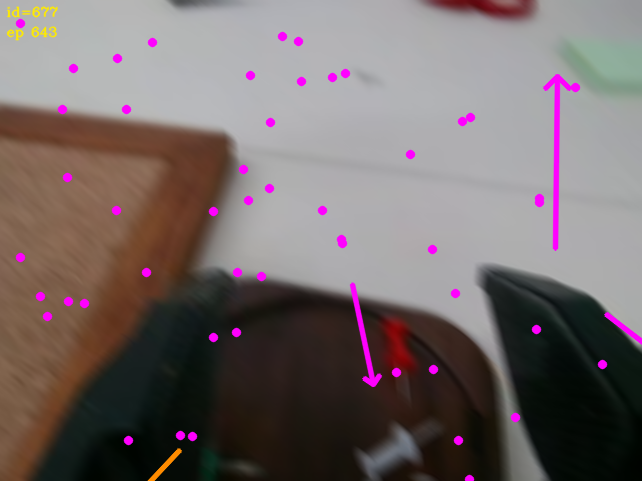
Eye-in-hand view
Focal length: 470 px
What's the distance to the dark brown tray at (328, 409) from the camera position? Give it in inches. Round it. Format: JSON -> {"estimate_in": 5}
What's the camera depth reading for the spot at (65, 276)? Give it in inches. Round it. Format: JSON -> {"estimate_in": 5}
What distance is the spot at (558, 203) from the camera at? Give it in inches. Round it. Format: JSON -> {"estimate_in": 8}
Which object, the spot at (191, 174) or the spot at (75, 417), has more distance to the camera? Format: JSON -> {"estimate": "spot at (191, 174)"}
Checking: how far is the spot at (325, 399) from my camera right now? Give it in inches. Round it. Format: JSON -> {"estimate_in": 5}
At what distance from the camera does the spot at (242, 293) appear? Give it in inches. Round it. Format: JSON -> {"estimate_in": 6}
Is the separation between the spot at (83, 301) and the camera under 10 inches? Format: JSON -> {"estimate": true}
